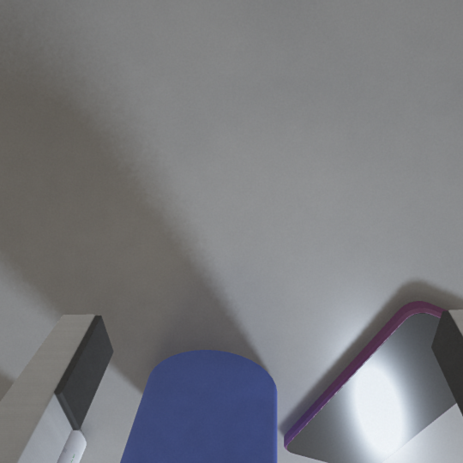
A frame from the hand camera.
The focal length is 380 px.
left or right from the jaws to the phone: right
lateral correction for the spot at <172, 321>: left
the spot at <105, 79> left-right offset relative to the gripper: left: 6.1 cm
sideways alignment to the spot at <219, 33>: left: 1.7 cm
